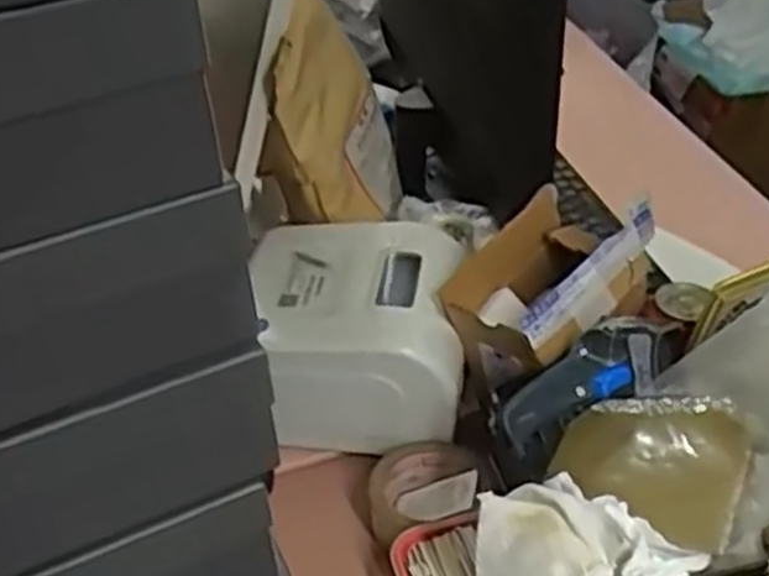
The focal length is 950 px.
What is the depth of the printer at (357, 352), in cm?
82.9
